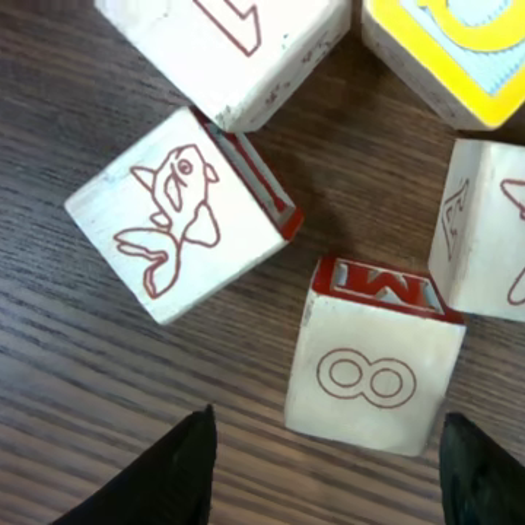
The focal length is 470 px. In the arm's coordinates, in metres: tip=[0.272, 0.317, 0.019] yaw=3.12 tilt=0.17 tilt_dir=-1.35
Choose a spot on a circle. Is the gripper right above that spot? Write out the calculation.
Circle: at (341, 374)
Spot straight below the gripper: (326, 435)
Offset right in the image ≈ 0.003 m
Offset up in the image ≈ 0.014 m
Image right, in the arm's axes = (cos(yaw), sin(yaw)) = (cos(3.12), sin(3.12)) = (-1.000, 0.022)
Image up, in the arm's axes = (-sin(yaw), cos(yaw)) = (-0.022, -1.000)
Move = offset right * image right + offset up * image up = 0.003 * (-1.000, 0.022) + 0.014 * (-0.022, -1.000) = (-0.003, -0.014) m
Target = tip + move = (0.272, 0.317) + (-0.003, -0.014) = (0.269, 0.303) m
Length of the move = sqrt((-0.003)^2 + (-0.014)^2) = 0.014 m
Lined up (within 0.02 m)? 0.014 < 0.02, so yes
